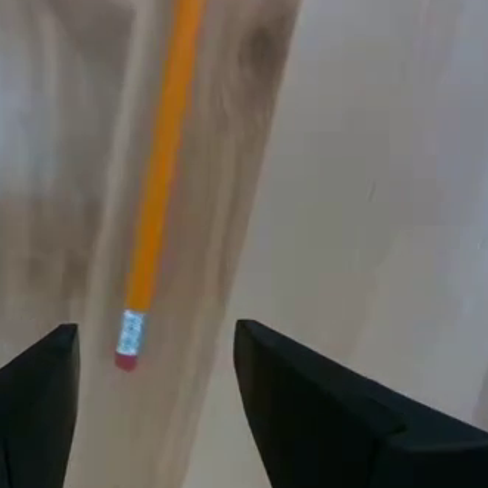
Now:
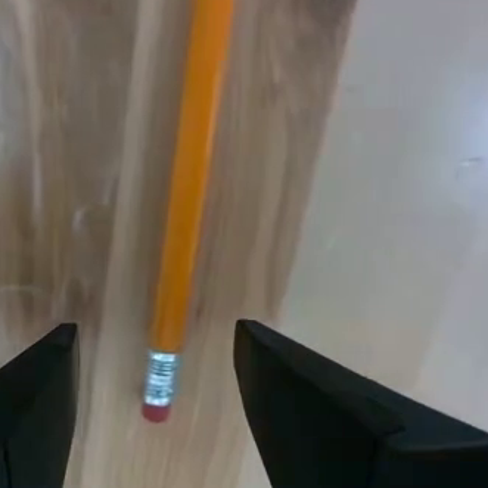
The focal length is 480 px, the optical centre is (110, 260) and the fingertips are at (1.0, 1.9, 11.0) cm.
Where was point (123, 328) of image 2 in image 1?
[104, 293]
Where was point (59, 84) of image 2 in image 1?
[71, 105]
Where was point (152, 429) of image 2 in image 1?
[123, 375]
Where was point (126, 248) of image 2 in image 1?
[109, 231]
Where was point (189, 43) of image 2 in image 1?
[163, 82]
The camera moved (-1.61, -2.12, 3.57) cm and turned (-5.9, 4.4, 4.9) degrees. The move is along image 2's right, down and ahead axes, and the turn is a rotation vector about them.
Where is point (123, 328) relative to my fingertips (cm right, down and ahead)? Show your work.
Same point in image 1: (104, 293)
Lens distortion: small
Corrected for the turn = (104, 293) rotated by (5.9, -4.4, -4.9) degrees = (68, 246)
Disparity in y = 246 - 328 = -82 px
Pixels from centre = 246 - 260 = -14 px
Depth = (focal length · move down - pixels from centre · move ahead) / disparity = (480 · (-2.12) - (-14) · 3.57) / (-82) = (-1017.6 - (-49.98)) / (-82) = -967.62 / (-82) = 11.8 cm
Right of the camera = (x - centre x) · depth / focal length = (123 - 110) · 11.8 / 480 = 0.3 cm
Down from the camera = (y - centre y) · depth / focal length = (328 - 260) · 11.8 / 480 = 1.7 cm
From the fingertips = (right, down, depth) - fingertips = (0.3, 1.7, 11.8) - (1.0, 1.9, 11.0) = (-0.7, -0.2, 0.8) cm
Between the fingers? maybe
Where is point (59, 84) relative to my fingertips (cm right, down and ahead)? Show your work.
Same point in image 1: (71, 105)
Lens distortion: small
Corrected for the turn = (71, 105) rotated by (5.9, -4.4, -4.9) degrees = (15, 52)
Disparity in x = 15 - 59 = -44 px
Pixels from centre = 15 - 110 = -95 px
Depth = (focal length · move right - pixels from centre · move ahead) / disparity = (480 · (-1.61) - (-95) · 3.57) / (-44) = (-772.8 - (-339.15)) / (-44) = -433.65 / (-44) = 9.9 cm
Right of the camera = (x - centre x) · depth / focal length = (59 - 110) · 9.9 / 480 = -1.1 cm
Down from the camera = (y - centre y) · depth / focal length = (84 - 260) · 9.9 / 480 = -3.6 cm
From the fingertips = (right, down, depth) - fingertips = (-1.1, -3.6, 9.9) - (1.0, 1.9, 11.0) = (-2.1, -5.5, -1.1) cm
Between the fingers? no
